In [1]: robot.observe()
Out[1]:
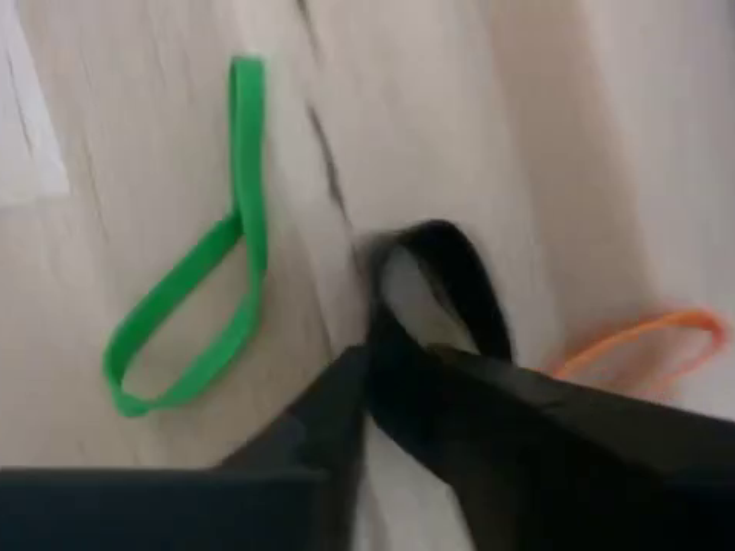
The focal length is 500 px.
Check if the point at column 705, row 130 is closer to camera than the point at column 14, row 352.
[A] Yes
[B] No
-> B
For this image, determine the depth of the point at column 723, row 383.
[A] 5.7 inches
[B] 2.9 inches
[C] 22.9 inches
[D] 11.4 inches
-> A
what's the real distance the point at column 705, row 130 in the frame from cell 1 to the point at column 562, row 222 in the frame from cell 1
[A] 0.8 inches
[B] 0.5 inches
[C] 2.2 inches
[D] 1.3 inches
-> C
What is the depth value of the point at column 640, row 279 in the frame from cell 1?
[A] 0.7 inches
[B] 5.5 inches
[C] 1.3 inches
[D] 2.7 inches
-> B
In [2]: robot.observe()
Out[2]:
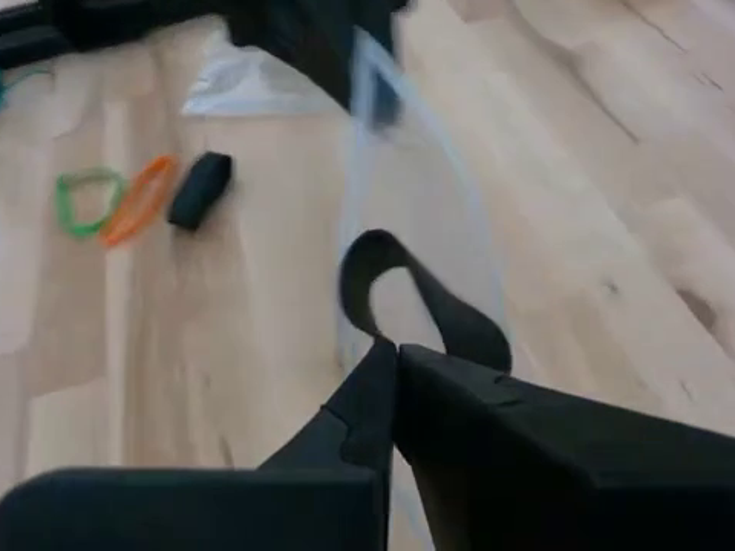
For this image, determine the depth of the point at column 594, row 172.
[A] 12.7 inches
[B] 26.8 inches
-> A
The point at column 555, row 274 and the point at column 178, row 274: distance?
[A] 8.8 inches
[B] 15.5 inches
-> A
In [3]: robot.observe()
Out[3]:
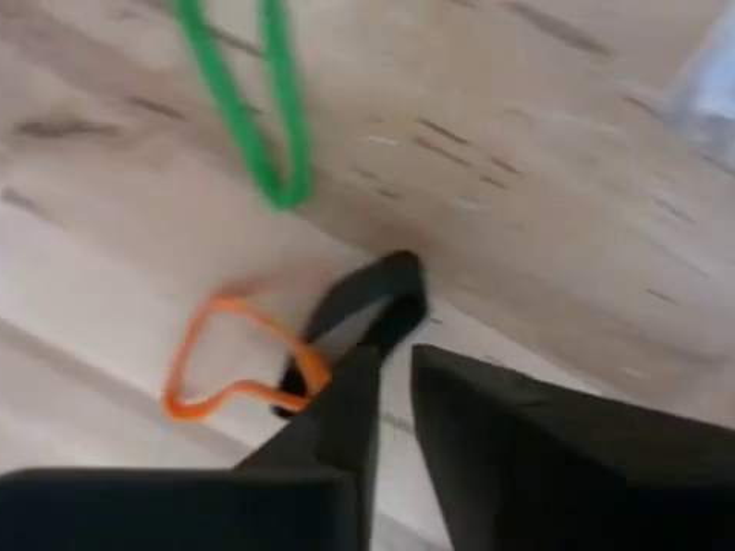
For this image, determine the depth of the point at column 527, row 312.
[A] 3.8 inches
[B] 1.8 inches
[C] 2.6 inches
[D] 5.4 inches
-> D
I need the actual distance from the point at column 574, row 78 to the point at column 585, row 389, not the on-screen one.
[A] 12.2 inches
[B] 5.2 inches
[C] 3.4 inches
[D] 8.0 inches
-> C
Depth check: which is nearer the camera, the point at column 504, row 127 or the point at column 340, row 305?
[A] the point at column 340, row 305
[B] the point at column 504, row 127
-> B
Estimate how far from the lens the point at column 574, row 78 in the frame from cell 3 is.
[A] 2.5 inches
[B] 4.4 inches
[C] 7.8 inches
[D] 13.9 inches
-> B
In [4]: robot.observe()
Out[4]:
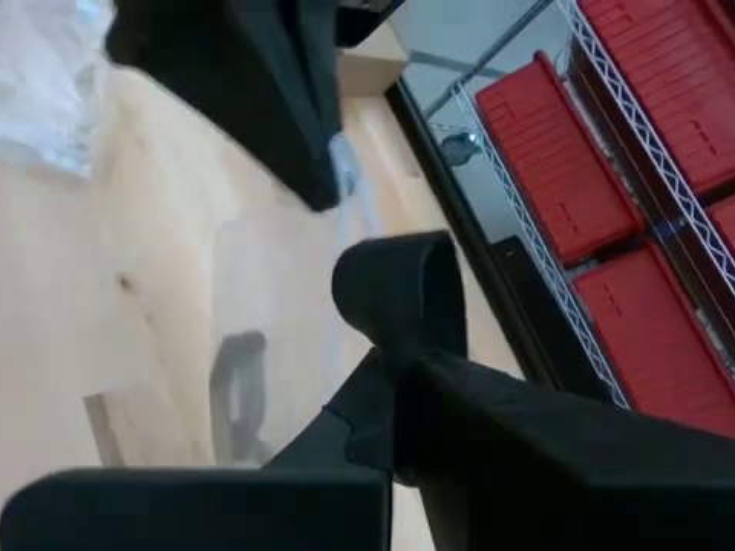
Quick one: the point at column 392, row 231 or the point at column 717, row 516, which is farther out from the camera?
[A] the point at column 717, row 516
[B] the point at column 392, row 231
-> B
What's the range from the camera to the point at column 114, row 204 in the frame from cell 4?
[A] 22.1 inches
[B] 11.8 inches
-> B
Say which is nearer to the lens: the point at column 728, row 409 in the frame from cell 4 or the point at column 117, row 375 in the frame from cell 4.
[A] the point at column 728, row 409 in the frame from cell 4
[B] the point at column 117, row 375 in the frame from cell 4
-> B
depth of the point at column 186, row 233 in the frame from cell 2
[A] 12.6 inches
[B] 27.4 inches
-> A
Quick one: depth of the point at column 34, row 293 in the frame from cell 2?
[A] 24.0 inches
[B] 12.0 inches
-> B
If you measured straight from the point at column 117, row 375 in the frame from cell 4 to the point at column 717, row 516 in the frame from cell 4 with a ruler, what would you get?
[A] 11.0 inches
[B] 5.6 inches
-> A
